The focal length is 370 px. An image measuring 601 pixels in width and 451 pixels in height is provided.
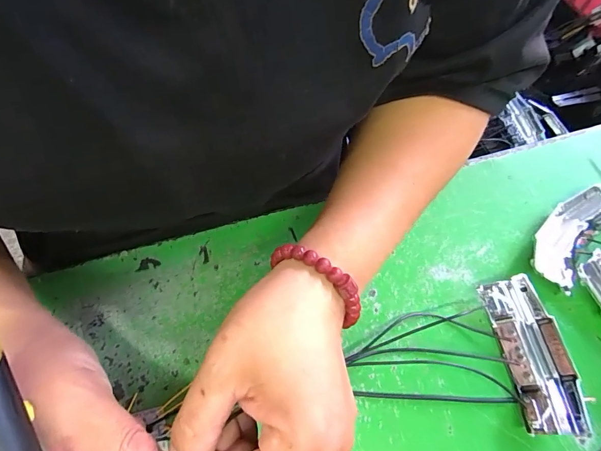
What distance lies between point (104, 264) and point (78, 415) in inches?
6.21

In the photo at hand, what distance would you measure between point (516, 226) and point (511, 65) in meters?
0.147

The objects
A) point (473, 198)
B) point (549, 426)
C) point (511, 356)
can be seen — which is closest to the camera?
point (549, 426)

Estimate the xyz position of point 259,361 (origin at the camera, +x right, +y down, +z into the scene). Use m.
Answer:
(-0.019, 0.059, 0.159)

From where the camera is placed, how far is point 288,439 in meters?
0.145

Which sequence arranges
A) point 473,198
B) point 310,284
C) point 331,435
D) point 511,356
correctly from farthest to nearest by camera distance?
point 473,198
point 511,356
point 310,284
point 331,435

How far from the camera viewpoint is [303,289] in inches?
7.08

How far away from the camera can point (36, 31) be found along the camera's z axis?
4.66 inches

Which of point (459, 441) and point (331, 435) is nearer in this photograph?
point (331, 435)

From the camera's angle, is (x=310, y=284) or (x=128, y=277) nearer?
(x=310, y=284)

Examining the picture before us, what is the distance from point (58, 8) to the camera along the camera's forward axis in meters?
0.117

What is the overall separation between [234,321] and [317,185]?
201 mm

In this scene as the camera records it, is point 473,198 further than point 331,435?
Yes

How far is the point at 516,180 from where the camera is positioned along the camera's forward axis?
0.337 meters

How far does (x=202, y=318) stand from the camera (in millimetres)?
272

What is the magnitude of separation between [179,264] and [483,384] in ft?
0.777

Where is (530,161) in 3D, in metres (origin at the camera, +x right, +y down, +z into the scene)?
(0.208, -0.059, 0.352)

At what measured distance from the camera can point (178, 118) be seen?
0.143 meters

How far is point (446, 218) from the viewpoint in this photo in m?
0.320

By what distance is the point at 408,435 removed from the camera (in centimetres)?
24.9

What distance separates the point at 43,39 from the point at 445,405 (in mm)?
297

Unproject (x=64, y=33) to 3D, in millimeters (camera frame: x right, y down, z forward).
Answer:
(-83, -67, 120)

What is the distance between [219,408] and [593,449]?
0.819ft
